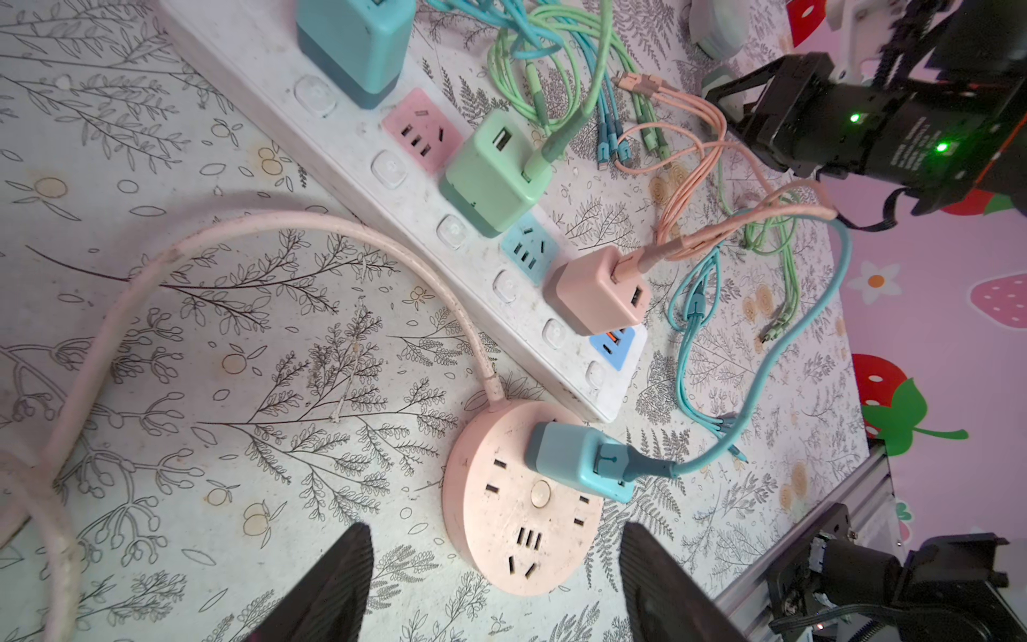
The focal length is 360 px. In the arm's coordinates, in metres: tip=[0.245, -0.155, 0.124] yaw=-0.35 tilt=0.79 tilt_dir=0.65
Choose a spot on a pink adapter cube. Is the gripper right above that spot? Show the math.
Pink adapter cube: pixel (600, 306)
Spot straight below the gripper: (389, 473)
Gap right in the picture ≈ 0.094 m
Gap up in the picture ≈ 0.083 m
Picture right, in the arm's axes = (cos(yaw), sin(yaw)) = (cos(-0.35), sin(-0.35)) = (0.939, -0.343)
Picture up, in the arm's axes = (-sin(yaw), cos(yaw)) = (0.343, 0.939)
Move = gap right × picture right + gap up × picture up = 0.094 × (0.939, -0.343) + 0.083 × (0.343, 0.939) = (0.117, 0.046) m
Target = tip + move = (0.245, -0.155) + (0.117, 0.046) = (0.362, -0.109) m
Length of the move = √(0.117² + 0.046²) = 0.126 m
Lined up (within 0.02 m)? 0.126 ≥ 0.02, so no
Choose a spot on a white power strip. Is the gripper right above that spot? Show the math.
White power strip: pixel (233, 38)
Spot straight below the gripper: (389, 473)
Gap right in the picture ≈ -0.083 m
Gap up in the picture ≈ 0.177 m
Picture right, in the arm's axes = (cos(yaw), sin(yaw)) = (cos(-0.35), sin(-0.35)) = (0.939, -0.343)
Picture up, in the arm's axes = (-sin(yaw), cos(yaw)) = (0.343, 0.939)
Move = gap right × picture right + gap up × picture up = -0.083 × (0.939, -0.343) + 0.177 × (0.343, 0.939) = (-0.017, 0.195) m
Target = tip + move = (0.245, -0.155) + (-0.017, 0.195) = (0.228, 0.040) m
Length of the move = √((-0.017)² + 0.195²) = 0.196 m
Lined up (within 0.02 m)? 0.196 ≥ 0.02, so no
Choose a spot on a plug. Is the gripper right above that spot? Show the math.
Plug: pixel (487, 188)
Spot straight below the gripper: (389, 473)
Gap right in the picture ≈ 0.024 m
Gap up in the picture ≈ 0.129 m
Picture right, in the arm's axes = (cos(yaw), sin(yaw)) = (cos(-0.35), sin(-0.35)) = (0.939, -0.343)
Picture up, in the arm's axes = (-sin(yaw), cos(yaw)) = (0.343, 0.939)
Move = gap right × picture right + gap up × picture up = 0.024 × (0.939, -0.343) + 0.129 × (0.343, 0.939) = (0.067, 0.113) m
Target = tip + move = (0.245, -0.155) + (0.067, 0.113) = (0.312, -0.042) m
Length of the move = √(0.067² + 0.113²) = 0.131 m
Lined up (within 0.02 m)? 0.131 ≥ 0.02, so no
